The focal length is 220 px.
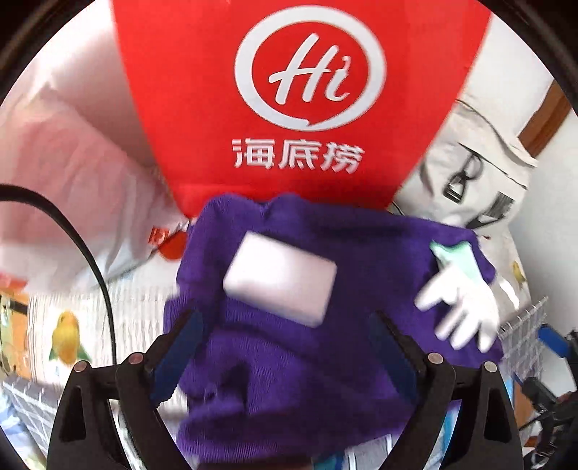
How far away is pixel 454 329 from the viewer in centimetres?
18.7

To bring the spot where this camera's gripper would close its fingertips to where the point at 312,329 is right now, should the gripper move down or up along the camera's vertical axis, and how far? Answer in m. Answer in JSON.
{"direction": "down", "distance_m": 0.033}

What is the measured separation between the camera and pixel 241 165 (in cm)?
15.9

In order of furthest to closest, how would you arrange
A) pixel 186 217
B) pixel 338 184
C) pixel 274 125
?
pixel 186 217
pixel 338 184
pixel 274 125

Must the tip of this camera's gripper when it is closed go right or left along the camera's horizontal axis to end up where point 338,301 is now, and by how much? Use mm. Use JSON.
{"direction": "right", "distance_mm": 49}

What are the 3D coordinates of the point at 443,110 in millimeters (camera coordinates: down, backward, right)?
(-101, -105, 114)

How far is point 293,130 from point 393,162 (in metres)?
0.089

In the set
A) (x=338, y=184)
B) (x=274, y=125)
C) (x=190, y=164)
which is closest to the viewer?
(x=274, y=125)

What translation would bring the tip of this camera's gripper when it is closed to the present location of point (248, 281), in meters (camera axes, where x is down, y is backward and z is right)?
(-0.012, -0.035, -0.028)

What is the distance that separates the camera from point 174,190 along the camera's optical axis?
0.597 feet

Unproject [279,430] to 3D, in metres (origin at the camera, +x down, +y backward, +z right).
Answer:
(0.132, -0.125, -0.004)

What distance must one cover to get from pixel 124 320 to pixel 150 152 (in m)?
0.160

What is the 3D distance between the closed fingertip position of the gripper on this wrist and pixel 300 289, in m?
0.040

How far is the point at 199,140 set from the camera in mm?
132

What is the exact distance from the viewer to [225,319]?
17.1 cm

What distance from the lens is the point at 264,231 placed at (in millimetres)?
207

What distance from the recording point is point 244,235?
19.6cm

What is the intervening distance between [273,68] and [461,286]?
24.9 cm

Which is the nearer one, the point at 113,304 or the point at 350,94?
the point at 350,94

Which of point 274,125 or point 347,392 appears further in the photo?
point 347,392

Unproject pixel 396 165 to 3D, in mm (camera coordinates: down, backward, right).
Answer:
(-73, -161, 94)

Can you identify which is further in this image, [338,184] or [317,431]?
[338,184]

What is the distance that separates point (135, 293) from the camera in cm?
18.0

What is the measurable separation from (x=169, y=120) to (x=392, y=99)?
5.68 inches

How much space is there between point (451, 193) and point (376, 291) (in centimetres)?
14.2

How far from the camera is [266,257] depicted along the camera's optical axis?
0.175m

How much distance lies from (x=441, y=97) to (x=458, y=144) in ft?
0.336
